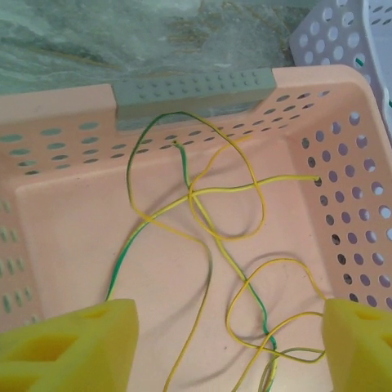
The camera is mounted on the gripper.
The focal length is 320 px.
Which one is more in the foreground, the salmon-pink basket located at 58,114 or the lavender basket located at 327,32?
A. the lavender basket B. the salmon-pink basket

B.

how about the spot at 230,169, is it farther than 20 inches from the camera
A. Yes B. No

B.

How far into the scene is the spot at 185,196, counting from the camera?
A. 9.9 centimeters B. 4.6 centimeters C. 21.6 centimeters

C.

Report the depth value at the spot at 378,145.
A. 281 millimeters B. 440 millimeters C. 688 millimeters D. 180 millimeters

D.

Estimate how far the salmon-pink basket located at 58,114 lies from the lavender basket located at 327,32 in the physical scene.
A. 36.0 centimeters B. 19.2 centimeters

B.

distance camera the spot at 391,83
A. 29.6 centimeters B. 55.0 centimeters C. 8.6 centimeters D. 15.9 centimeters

A.

